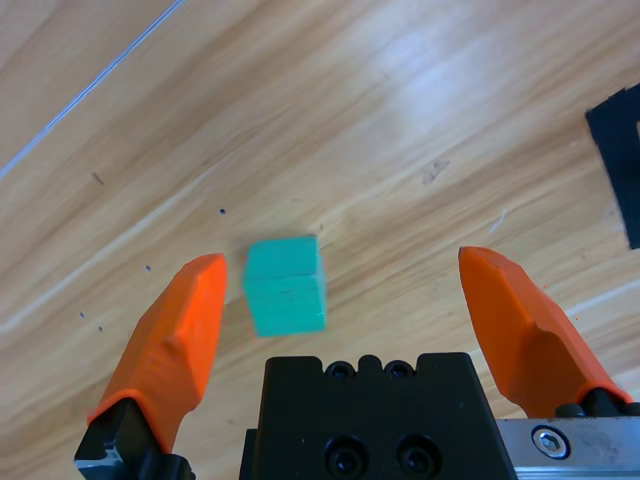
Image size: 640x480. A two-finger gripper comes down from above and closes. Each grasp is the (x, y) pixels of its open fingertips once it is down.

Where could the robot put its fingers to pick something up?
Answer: [[239, 279], [341, 269]]

